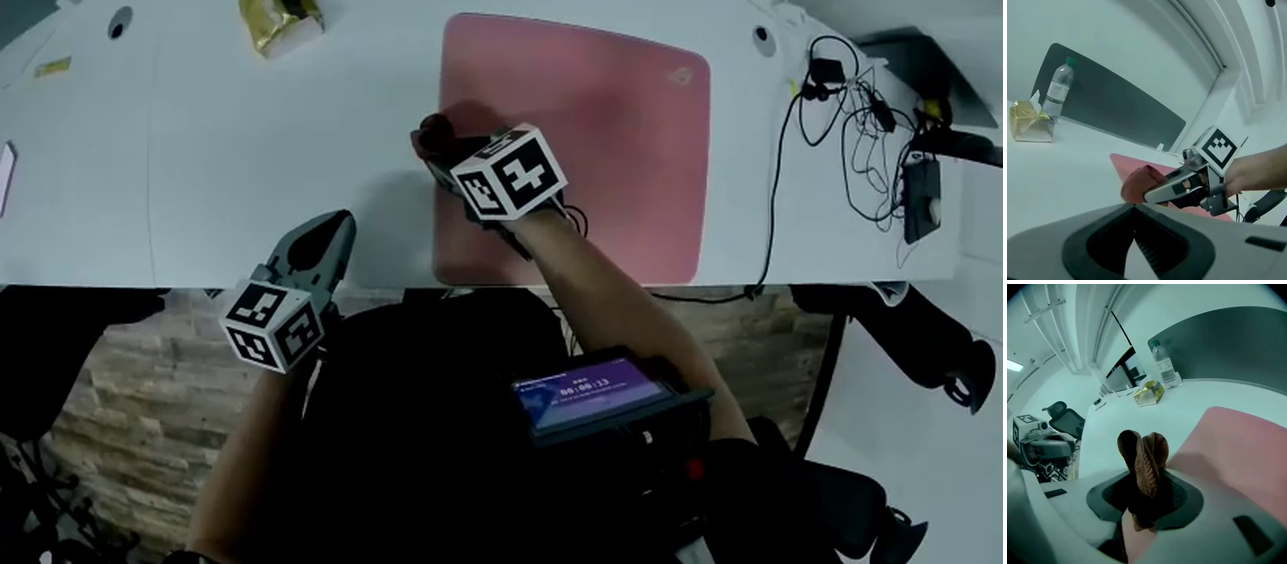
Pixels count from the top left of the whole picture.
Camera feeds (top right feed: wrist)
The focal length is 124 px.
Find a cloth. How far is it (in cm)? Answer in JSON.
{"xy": [1140, 180], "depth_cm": 22.3}
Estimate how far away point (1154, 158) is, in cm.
61.8
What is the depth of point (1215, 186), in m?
0.177
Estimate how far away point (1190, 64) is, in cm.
89.5
